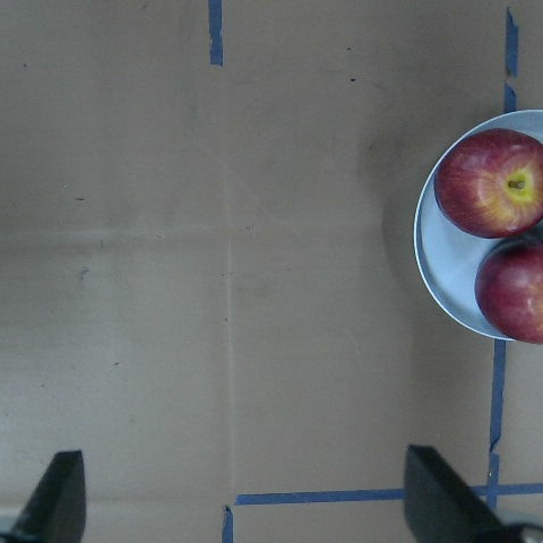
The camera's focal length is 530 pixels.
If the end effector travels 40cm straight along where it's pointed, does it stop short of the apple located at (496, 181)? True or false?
false
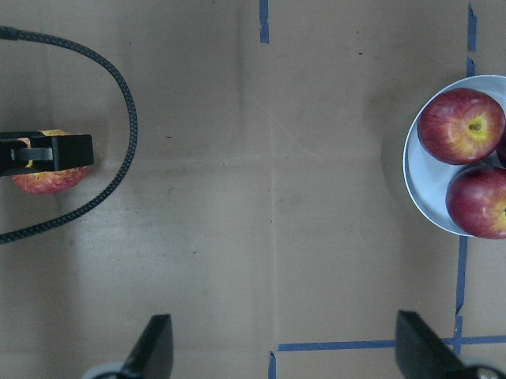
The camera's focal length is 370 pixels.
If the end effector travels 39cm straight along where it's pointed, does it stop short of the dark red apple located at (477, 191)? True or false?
false
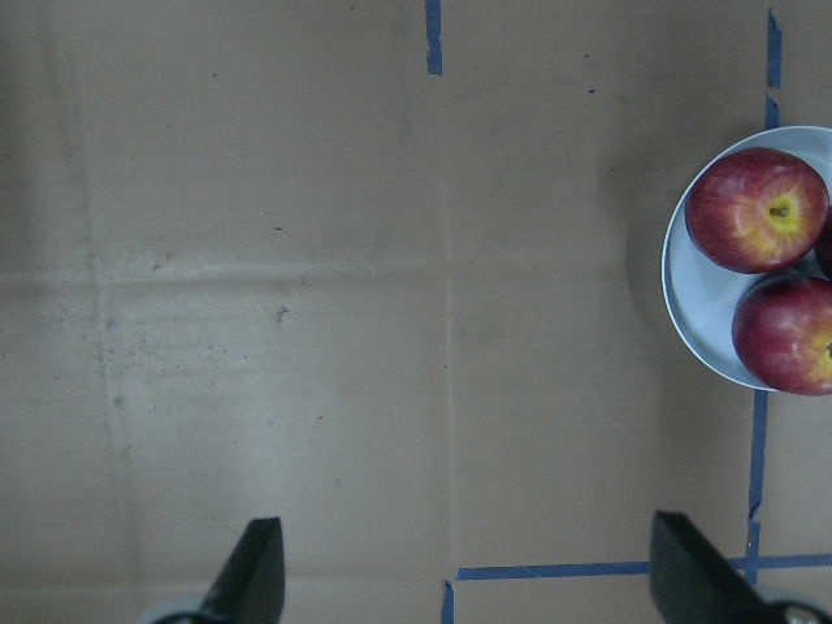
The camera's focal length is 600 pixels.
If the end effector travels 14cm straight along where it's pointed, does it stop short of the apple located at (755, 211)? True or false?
true
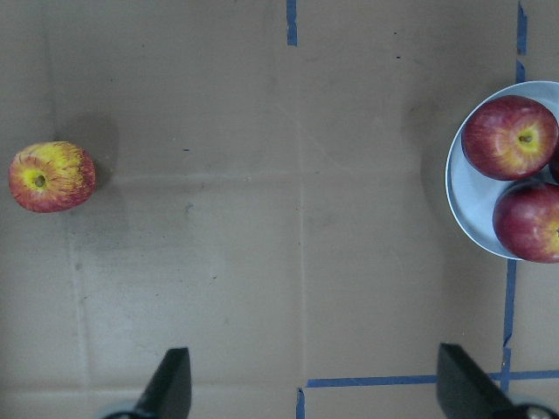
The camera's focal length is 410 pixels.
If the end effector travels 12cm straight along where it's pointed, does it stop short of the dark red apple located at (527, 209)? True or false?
true
